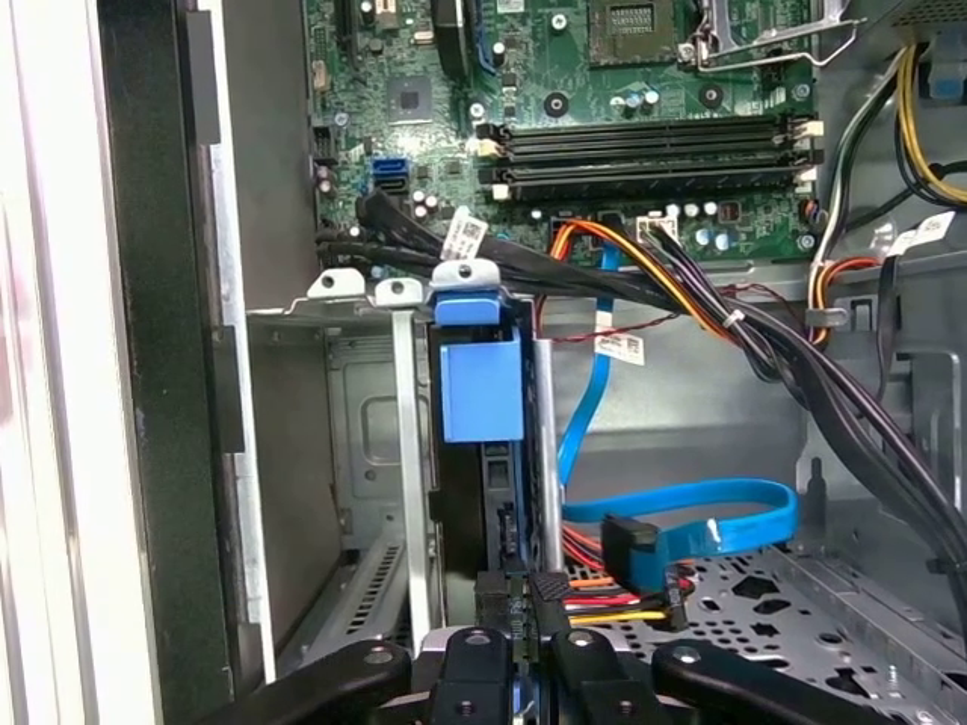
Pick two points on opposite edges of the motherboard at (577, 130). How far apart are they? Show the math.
Physical size ~ 23.7 cm
Endpoints: (315, 130), (821, 130)
Size in pixels = 821 - 315 = 506 px
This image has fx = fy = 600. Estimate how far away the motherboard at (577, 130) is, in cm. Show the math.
Depth = focal length * physical size / size in pixels = 600 * 23.7 / 506 = 28.1 cm
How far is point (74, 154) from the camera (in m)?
0.14
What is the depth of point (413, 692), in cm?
10.6
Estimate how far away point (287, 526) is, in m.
0.23
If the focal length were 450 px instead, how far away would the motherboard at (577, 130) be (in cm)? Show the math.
Depth = focal length * physical size / size in pixels = 450 * 23.7 / 506 = 21.1 cm
